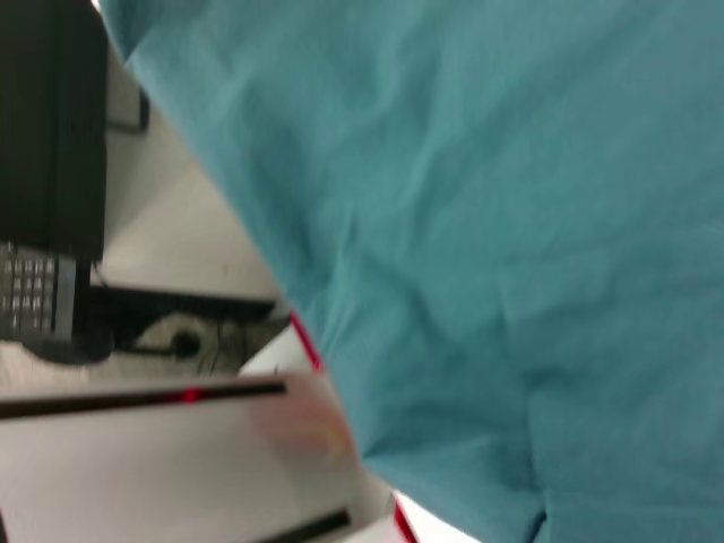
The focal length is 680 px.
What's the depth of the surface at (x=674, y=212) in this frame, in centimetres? 25.1cm.
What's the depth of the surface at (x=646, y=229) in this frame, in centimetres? 25.5cm.
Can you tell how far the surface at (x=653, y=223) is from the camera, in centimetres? 25.4cm.
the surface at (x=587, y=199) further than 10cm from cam Yes.
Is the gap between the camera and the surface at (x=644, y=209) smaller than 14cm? No.
